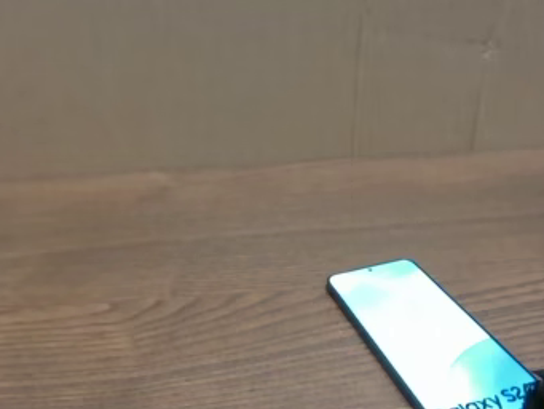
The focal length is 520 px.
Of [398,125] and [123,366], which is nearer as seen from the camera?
[123,366]

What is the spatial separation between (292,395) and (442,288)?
0.482ft

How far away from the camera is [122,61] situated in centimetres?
55.6

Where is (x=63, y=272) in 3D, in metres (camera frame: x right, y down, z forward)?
(-0.178, 0.057, 0.426)

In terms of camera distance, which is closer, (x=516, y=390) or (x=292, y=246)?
(x=516, y=390)

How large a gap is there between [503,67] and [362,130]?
169mm

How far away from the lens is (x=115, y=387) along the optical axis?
0.31 meters

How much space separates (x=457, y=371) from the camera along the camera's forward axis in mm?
315

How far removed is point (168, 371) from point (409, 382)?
149 millimetres

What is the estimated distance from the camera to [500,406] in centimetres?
29.2

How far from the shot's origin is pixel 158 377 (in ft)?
1.05

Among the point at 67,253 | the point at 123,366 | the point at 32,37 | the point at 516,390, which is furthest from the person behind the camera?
the point at 32,37

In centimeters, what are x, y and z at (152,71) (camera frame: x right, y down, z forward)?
(-13.1, -14.4, 56.4)

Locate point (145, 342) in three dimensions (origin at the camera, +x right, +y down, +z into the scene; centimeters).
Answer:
(-8.8, 9.6, 35.0)

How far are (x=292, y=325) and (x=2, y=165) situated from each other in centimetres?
41.5

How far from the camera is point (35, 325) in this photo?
1.199 ft

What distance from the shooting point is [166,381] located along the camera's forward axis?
0.32m

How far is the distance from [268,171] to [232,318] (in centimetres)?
25.9

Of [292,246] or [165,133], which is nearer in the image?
[292,246]

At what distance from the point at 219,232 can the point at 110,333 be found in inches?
6.01

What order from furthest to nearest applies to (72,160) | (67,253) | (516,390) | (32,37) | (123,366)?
(72,160) → (32,37) → (67,253) → (123,366) → (516,390)

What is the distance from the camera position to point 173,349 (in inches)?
13.56

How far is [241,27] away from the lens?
0.56 m
